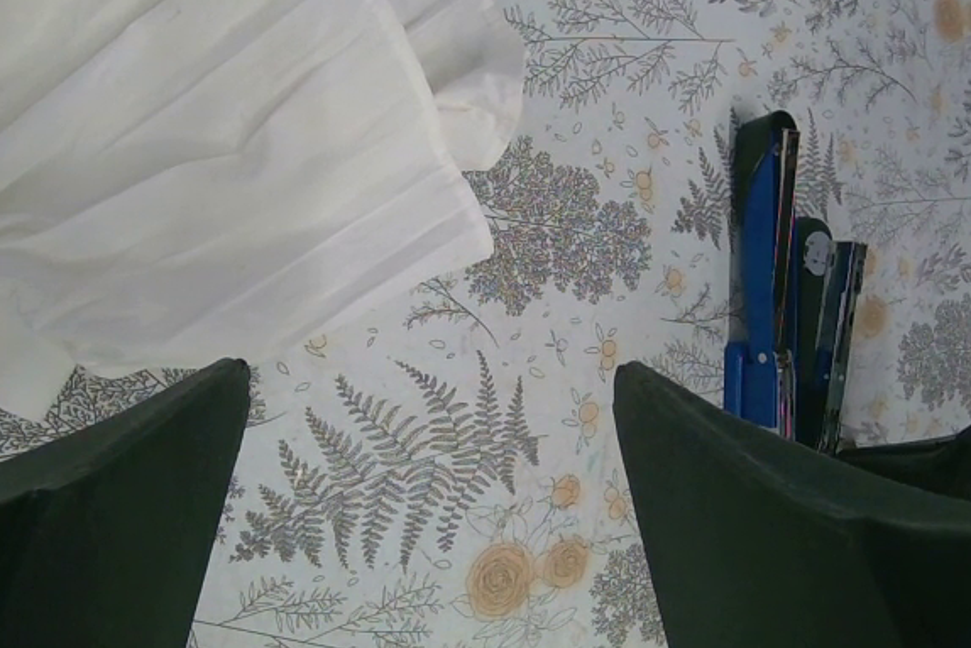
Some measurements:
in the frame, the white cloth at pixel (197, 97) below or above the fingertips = Above.
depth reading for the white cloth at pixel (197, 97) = 23.8 cm.
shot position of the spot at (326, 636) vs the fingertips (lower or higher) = Lower.
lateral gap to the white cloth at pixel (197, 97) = Left by 8.6 cm.
